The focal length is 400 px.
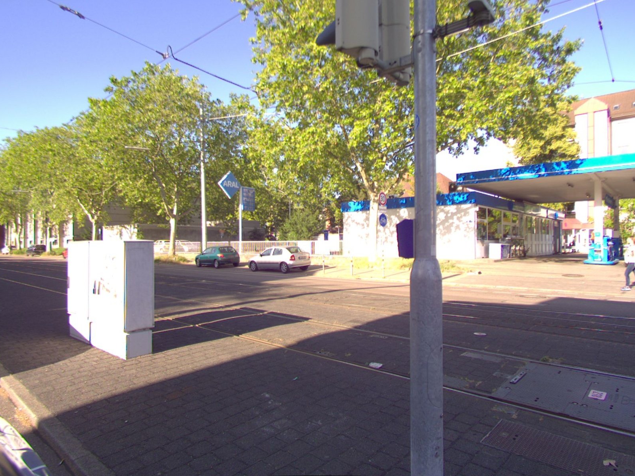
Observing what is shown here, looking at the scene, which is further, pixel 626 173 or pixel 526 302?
pixel 626 173

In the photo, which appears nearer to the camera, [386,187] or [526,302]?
[526,302]

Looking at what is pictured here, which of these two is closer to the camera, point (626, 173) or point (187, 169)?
point (626, 173)

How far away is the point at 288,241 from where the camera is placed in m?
33.5

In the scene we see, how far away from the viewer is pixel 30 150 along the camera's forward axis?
1669 inches

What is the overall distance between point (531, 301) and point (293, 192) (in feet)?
159

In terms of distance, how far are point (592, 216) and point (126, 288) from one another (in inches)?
2264

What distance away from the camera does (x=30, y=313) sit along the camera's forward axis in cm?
817

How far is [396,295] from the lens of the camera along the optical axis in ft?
33.6

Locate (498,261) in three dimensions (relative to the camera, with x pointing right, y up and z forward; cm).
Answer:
(1009, -129, 2199)

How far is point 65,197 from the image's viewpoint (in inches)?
1780

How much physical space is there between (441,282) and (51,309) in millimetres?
12746

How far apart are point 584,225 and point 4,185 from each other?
74.4m

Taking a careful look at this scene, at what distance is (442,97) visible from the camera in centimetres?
195

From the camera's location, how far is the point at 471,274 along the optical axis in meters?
17.3

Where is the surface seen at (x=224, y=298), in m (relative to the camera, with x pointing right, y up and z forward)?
(-2.27, -1.46, 9.73)

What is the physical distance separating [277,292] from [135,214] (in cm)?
6330

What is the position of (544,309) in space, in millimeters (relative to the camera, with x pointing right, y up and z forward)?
(4547, -1402, 7903)

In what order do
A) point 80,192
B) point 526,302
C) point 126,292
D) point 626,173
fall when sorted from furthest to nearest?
point 80,192 → point 626,173 → point 526,302 → point 126,292

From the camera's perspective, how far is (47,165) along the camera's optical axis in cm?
4245

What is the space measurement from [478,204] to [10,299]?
21.8 meters

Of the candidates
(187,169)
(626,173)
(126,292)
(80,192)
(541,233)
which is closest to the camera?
(126,292)

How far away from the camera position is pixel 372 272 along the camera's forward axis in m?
19.9
